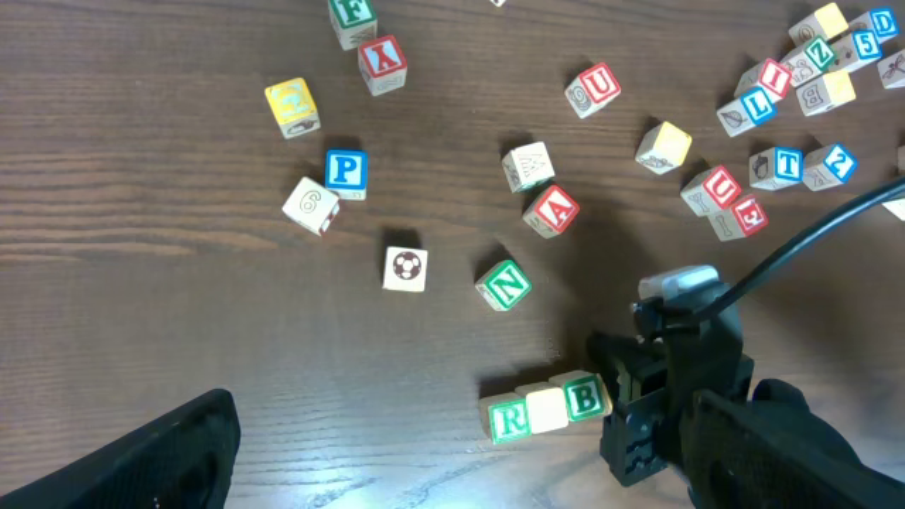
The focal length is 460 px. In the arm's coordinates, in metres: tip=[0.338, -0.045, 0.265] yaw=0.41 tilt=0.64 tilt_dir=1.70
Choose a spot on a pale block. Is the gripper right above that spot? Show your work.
Pale block: pixel (545, 398)
Where the gripper would land: (384, 351)
Gap right in the image ≈ 0.119 m
Gap up in the image ≈ -0.033 m
Image right, in the arm's axes = (cos(yaw), sin(yaw)) = (cos(0.41), sin(0.41)) = (0.917, 0.399)
Image up, in the arm's axes = (-sin(yaw), cos(yaw)) = (-0.399, 0.917)
Move = gap right × image right + gap up × image up = 0.119 × (0.917, 0.399) + (-0.033) × (-0.399, 0.917) = (0.122, 0.017) m
Target = tip + move = (0.338, -0.045) + (0.122, 0.017) = (0.460, -0.028) m
Length of the move = √(0.122² + 0.017²) = 0.123 m
Lined up (within 0.02 m)? 0.123 ≥ 0.02, so no
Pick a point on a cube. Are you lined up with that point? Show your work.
Cube: pixel (313, 204)
Where the gripper would land: (384, 351)
Gap right in the image ≈ -0.056 m
Gap up in the image ≈ 0.106 m
Image right, in the arm's axes = (cos(yaw), sin(yaw)) = (cos(0.41), sin(0.41)) = (0.917, 0.399)
Image up, in the arm's axes = (-sin(yaw), cos(yaw)) = (-0.399, 0.917)
Move = gap right × image right + gap up × image up = -0.056 × (0.917, 0.399) + 0.106 × (-0.399, 0.917) = (-0.094, 0.075) m
Target = tip + move = (0.338, -0.045) + (-0.094, 0.075) = (0.244, 0.030) m
Length of the move = √((-0.094)² + 0.075²) = 0.120 m
Lined up (within 0.02 m)? 0.120 ≥ 0.02, so no
